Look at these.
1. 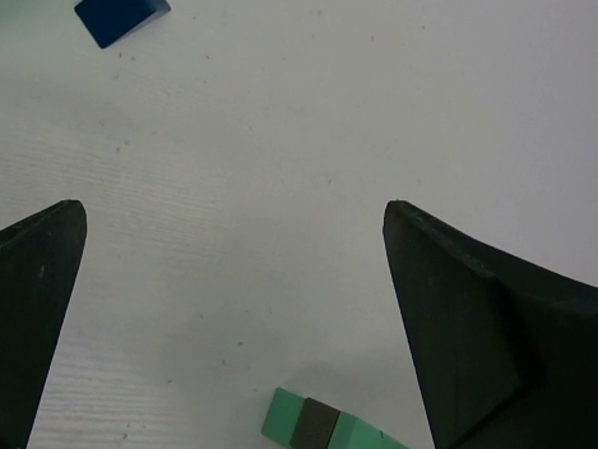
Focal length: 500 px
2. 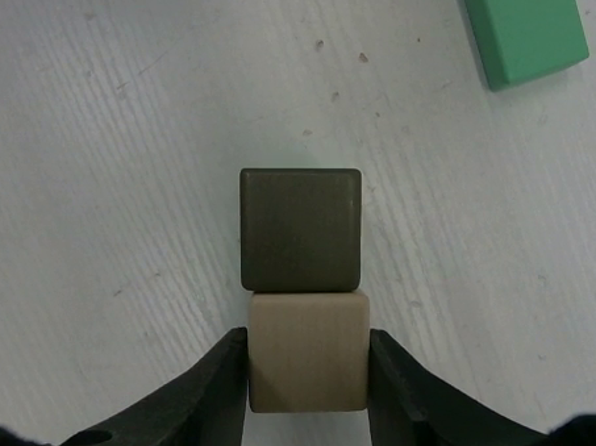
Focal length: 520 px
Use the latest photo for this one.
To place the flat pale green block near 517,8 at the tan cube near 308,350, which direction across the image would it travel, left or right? Left.
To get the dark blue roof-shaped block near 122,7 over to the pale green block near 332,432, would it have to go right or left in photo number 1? Right.
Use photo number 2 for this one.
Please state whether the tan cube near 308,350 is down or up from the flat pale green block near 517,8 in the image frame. Down.
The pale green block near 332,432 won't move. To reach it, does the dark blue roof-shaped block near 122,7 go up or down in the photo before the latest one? Down.
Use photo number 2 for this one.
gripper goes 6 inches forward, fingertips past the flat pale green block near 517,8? Yes.
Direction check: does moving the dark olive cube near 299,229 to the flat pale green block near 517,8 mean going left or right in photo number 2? Right.
